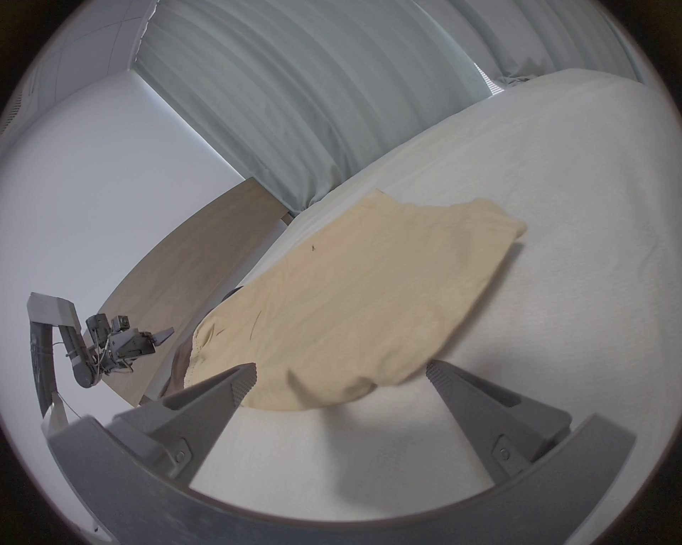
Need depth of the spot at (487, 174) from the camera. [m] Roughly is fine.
0.15 meters
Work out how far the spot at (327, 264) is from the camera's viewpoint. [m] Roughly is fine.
0.24 meters
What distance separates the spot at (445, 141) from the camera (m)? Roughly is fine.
0.34 meters
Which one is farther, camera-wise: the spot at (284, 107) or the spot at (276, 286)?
the spot at (284, 107)
